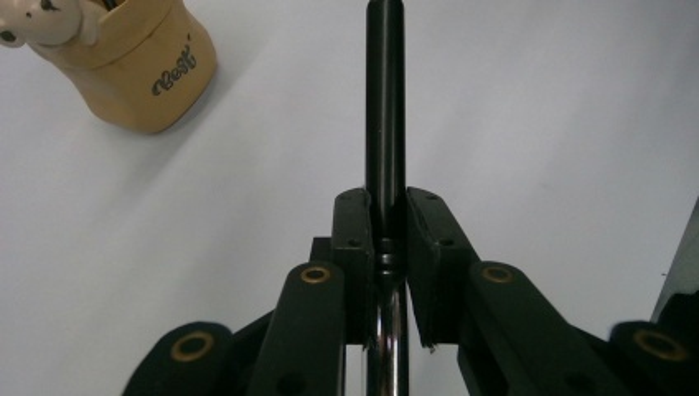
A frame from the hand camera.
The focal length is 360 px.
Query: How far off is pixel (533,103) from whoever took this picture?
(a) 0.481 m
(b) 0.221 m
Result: (b)
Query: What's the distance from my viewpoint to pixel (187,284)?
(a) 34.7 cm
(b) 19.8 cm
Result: (b)
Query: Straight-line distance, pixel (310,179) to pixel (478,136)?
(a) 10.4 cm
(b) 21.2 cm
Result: (a)
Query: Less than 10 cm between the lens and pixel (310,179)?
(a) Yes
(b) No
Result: (b)
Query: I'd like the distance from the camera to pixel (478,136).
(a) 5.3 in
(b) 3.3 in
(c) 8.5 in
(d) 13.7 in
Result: (c)
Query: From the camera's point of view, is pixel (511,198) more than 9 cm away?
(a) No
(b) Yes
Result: (b)
